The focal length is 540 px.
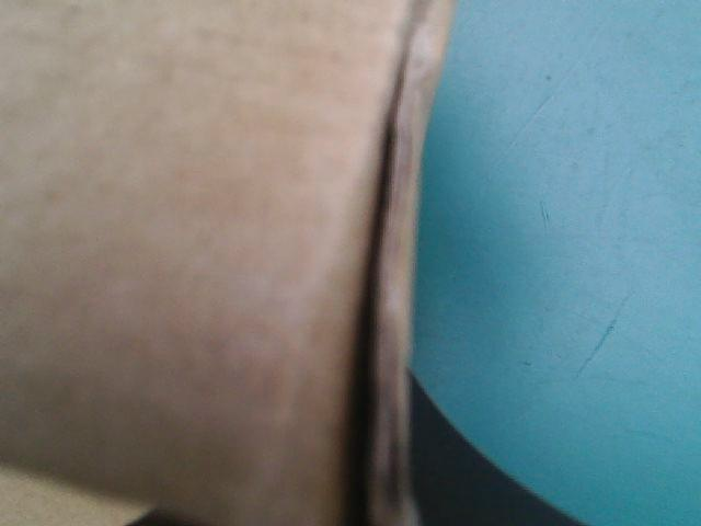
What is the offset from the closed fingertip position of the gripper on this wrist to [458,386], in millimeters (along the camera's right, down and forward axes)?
(47, 34, 120)

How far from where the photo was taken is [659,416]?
0.225 m

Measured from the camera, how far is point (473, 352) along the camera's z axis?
0.784 feet

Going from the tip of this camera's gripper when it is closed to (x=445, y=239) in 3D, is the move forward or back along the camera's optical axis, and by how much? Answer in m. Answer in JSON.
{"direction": "forward", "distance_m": 0.115}

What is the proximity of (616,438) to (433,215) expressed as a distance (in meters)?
0.121

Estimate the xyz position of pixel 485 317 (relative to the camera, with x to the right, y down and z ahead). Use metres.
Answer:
(0.060, 0.035, 0.236)

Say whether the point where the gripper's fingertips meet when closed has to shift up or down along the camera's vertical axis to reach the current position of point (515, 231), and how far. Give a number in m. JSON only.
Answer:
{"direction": "up", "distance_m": 0.035}

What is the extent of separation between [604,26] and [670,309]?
116 mm

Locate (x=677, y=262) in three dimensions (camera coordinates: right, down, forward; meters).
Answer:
(0.131, 0.010, 0.218)

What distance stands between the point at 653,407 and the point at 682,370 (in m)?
0.019

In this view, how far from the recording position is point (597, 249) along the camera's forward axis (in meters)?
0.224

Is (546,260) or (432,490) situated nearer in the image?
(432,490)

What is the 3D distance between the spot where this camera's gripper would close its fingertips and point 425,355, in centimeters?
12.7

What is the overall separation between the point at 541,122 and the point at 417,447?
0.180 metres

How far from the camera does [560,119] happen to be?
22.3 cm

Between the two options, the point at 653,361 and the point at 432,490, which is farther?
the point at 653,361

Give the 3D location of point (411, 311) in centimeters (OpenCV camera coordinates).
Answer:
(2.8, 3.3, 24.2)

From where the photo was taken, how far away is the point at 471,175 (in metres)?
0.232

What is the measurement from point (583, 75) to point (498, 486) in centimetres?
19.5

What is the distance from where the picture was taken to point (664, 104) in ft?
0.703

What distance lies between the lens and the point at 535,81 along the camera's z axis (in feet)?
0.734

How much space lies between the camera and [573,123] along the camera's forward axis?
0.728 ft

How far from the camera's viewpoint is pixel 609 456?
9.09 inches

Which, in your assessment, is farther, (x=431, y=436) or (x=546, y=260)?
(x=546, y=260)

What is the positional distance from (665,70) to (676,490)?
6.74 inches
